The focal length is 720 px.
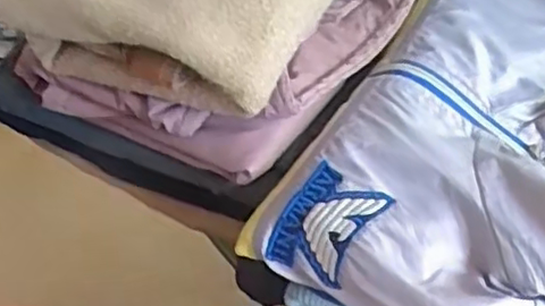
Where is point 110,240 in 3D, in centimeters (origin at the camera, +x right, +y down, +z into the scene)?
(-23.7, 12.9, 105.4)

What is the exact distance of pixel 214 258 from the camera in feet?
3.370

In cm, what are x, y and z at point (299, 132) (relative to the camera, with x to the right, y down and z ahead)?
(1.6, -1.3, 44.6)

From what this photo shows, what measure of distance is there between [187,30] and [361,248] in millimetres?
144

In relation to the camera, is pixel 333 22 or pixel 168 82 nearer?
pixel 168 82

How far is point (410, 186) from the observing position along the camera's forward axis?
15.97 inches

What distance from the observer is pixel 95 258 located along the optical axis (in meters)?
1.068

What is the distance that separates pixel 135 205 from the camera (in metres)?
1.028

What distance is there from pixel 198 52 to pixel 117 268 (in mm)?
749

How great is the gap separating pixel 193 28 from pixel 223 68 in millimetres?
26

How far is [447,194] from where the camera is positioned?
15.65 inches

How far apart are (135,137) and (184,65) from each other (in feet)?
0.329

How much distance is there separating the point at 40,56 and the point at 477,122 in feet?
0.910

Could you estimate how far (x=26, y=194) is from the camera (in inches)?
43.55

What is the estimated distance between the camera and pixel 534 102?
1.505ft

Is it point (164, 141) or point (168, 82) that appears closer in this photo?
point (168, 82)

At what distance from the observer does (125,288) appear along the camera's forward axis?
1072 mm

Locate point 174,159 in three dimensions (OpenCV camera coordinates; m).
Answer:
(-0.064, 0.004, 0.467)

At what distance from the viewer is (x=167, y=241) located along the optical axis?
1031 millimetres

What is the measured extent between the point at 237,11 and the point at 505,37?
0.191 m
